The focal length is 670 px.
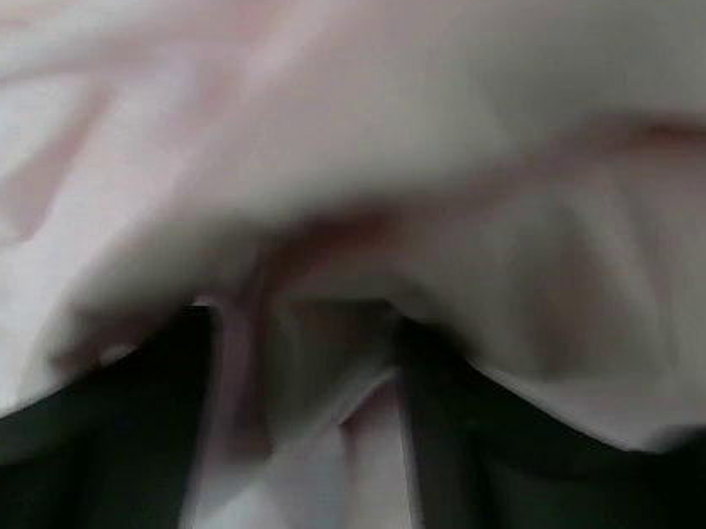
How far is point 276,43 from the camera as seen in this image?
12.8 centimetres

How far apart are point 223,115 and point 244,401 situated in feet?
0.212

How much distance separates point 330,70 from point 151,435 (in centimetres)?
7.4

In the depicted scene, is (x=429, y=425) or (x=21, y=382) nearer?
(x=429, y=425)

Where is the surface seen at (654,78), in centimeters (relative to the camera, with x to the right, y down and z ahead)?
(5.4, -3.4, 11.8)

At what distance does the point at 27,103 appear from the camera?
0.454 ft

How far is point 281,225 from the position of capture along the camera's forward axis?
0.133 meters

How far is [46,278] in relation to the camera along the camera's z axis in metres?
0.157

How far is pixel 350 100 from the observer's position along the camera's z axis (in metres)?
0.124

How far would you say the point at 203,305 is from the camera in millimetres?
145

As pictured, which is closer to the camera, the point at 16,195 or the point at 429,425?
the point at 429,425

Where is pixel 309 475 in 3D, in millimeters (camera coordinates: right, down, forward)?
(-11, 54, 166)

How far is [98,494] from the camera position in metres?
0.077

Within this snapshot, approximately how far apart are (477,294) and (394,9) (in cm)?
5.8

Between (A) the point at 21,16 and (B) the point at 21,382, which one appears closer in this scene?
(A) the point at 21,16

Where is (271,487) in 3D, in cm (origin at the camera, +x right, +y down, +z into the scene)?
(-2.1, 5.8, 17.0)

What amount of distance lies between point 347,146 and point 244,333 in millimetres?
50

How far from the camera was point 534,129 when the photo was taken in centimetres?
12.3

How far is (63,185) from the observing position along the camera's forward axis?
0.479ft

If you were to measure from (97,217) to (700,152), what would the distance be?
12.7 centimetres

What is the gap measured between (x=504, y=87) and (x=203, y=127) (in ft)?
0.200
